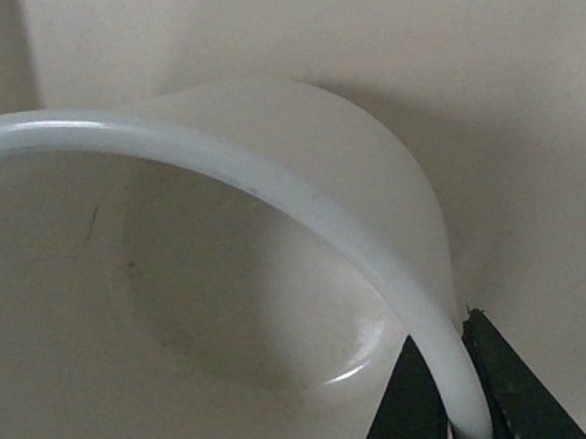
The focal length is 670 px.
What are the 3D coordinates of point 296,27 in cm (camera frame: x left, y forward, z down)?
(-0.1, 15.9, -4.6)

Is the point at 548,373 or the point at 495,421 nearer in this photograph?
the point at 495,421

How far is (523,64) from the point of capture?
0.498ft

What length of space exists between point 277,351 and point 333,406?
19 millimetres

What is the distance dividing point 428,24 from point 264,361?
0.091 metres

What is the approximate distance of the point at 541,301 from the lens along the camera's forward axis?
16.5 centimetres

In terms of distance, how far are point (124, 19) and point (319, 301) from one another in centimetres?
8.4

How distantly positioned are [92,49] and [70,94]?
13 millimetres

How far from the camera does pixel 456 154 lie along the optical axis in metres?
0.159

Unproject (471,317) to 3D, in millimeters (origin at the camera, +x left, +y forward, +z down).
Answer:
(-24, 90, 13)

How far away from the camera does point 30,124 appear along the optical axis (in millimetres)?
72

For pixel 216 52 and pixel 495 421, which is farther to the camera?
pixel 216 52

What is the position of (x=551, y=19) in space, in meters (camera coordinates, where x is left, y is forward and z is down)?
(-0.061, 0.149, -0.047)

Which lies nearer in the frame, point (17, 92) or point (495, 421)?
point (495, 421)

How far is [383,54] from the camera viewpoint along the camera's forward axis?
157mm

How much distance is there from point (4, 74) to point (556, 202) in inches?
5.51

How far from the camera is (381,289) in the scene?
0.245ft

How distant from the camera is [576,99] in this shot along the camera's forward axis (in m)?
0.152

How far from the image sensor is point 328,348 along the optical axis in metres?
0.163

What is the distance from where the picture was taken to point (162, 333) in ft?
0.553
